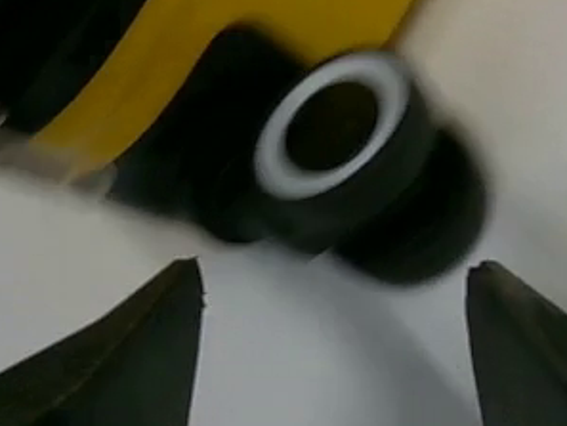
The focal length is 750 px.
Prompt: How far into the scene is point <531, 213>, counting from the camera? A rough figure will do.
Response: 8 in

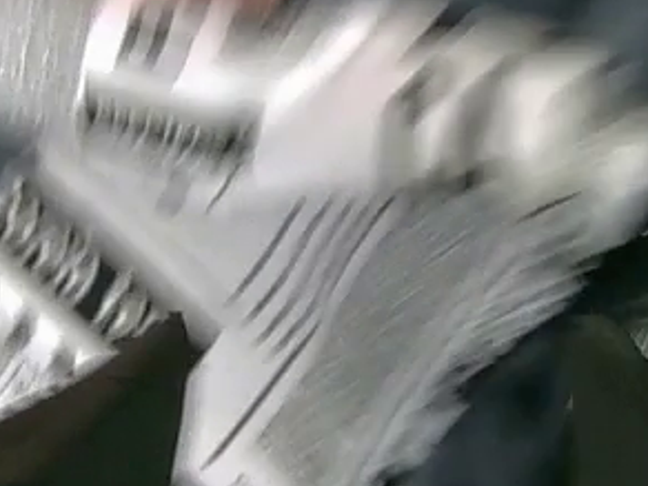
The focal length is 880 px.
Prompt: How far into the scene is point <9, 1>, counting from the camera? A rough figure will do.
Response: 11 in

